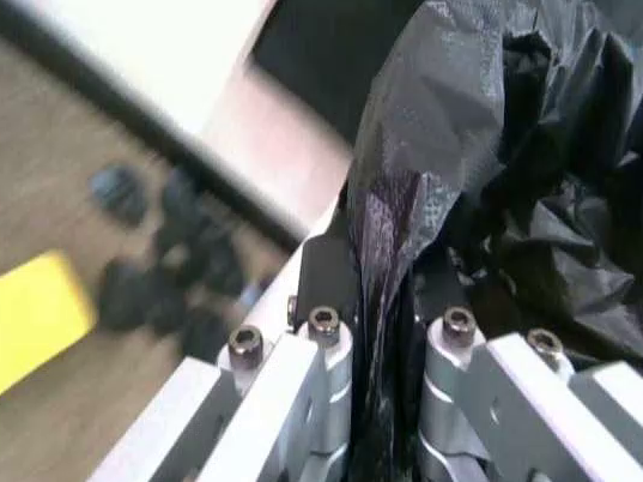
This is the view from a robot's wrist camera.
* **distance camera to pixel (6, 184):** 0.384 meters
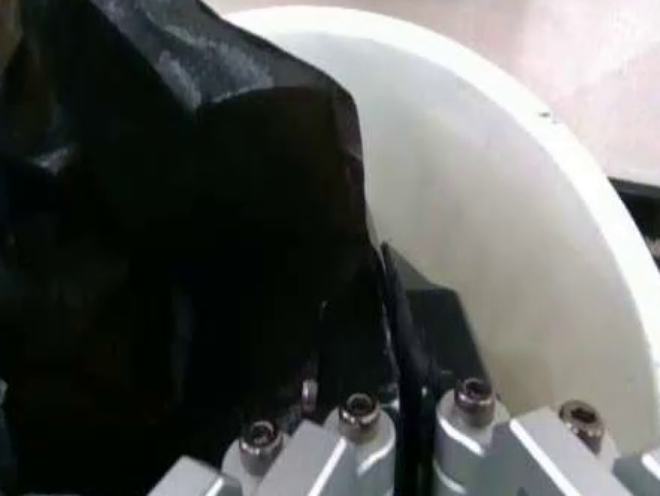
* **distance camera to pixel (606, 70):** 0.371 meters
